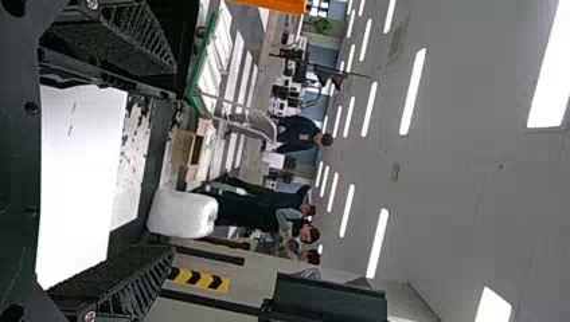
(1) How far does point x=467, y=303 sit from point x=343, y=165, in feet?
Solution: approximately 20.5 ft
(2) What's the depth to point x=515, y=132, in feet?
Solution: approximately 7.1 ft
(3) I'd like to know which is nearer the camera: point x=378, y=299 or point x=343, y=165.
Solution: point x=378, y=299
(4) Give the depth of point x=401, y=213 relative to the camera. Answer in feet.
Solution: approximately 12.8 ft
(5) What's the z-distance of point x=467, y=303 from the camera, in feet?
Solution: approximately 7.5 ft
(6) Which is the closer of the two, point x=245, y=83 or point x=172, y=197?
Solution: point x=172, y=197
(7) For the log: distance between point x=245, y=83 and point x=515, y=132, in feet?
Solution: approximately 14.3 ft
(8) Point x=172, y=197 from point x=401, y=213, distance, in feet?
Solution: approximately 9.5 ft
